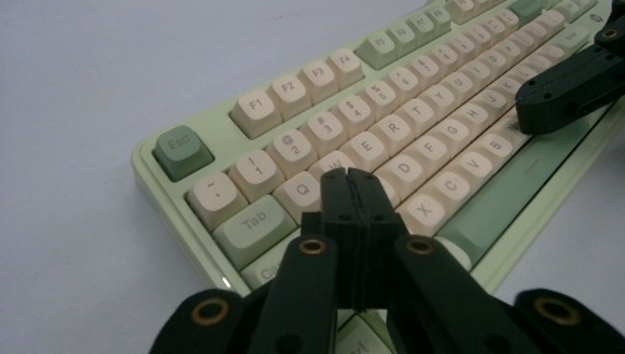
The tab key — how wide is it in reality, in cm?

2

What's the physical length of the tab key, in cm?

3

